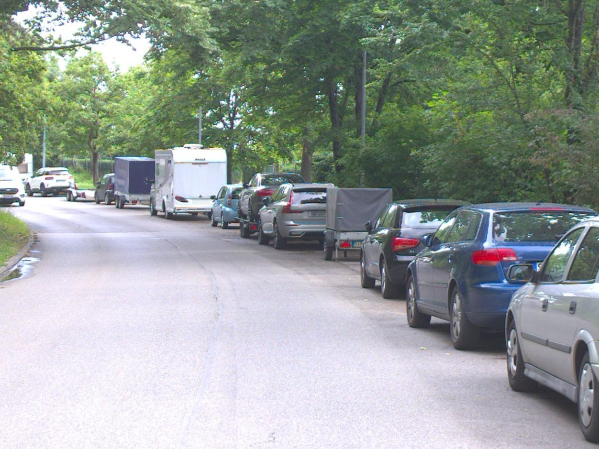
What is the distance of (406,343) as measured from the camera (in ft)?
55.7

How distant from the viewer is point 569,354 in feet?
35.7

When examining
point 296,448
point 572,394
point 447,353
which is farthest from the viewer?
point 447,353

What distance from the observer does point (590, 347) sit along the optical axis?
1005cm

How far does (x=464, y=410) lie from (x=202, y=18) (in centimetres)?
2627

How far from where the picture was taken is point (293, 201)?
40241 mm

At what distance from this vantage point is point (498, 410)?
11.9 m

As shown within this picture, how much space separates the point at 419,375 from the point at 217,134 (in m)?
61.9

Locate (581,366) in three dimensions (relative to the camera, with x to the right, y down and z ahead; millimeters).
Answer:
(1787, 896, 10398)

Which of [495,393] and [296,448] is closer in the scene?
[296,448]

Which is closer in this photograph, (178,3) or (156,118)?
(178,3)

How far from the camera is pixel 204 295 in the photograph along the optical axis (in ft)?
79.1

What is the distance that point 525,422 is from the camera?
443 inches

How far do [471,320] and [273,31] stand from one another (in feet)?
92.5

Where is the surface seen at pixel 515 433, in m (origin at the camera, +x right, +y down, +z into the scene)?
(1.42, 1.36, 10.75)

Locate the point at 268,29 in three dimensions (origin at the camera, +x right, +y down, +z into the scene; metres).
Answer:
(-0.85, -5.28, 44.76)

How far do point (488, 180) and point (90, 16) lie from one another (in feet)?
61.5

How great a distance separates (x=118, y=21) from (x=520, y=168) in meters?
15.8

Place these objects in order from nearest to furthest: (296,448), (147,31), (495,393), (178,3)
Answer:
(296,448), (495,393), (178,3), (147,31)

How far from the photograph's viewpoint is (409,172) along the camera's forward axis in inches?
1591

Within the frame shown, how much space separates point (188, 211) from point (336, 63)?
66.4 ft

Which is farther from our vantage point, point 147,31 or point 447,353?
point 147,31

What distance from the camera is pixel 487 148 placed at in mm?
30851
